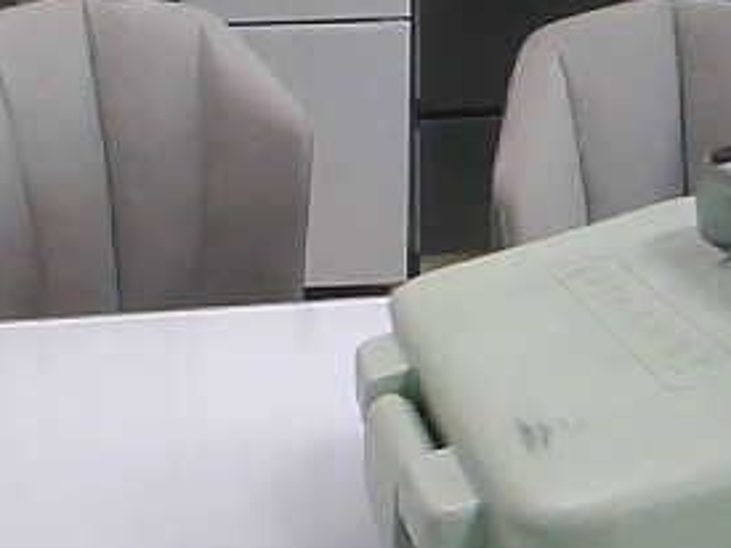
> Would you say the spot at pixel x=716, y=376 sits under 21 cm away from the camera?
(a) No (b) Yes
(a)
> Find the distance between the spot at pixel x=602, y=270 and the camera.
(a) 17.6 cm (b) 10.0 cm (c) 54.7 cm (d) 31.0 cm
(c)
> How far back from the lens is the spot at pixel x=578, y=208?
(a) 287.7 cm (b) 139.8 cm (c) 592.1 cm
(b)
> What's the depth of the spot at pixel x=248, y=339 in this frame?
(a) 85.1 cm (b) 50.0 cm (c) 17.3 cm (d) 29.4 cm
(a)
